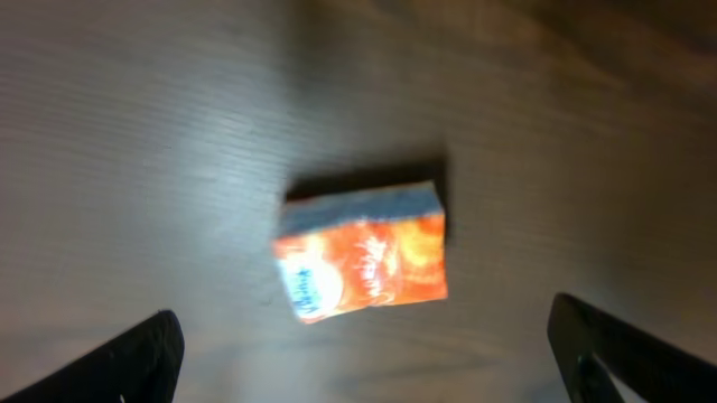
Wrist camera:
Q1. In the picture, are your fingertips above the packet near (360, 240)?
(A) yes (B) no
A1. B

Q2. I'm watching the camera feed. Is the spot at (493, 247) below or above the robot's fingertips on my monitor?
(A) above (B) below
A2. A

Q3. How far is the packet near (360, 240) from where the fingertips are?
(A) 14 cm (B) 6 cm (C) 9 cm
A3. B

